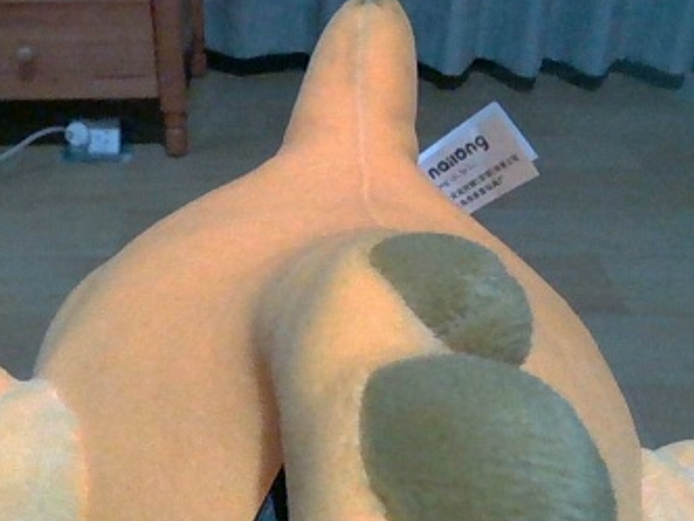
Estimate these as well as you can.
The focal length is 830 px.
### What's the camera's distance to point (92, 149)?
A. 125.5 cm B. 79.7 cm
A

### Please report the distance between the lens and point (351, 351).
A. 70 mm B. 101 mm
A

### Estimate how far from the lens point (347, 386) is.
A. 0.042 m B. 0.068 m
B

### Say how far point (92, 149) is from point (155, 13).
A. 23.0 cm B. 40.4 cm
A

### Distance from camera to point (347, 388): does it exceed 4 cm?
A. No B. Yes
B

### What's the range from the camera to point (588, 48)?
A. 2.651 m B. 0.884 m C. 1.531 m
C

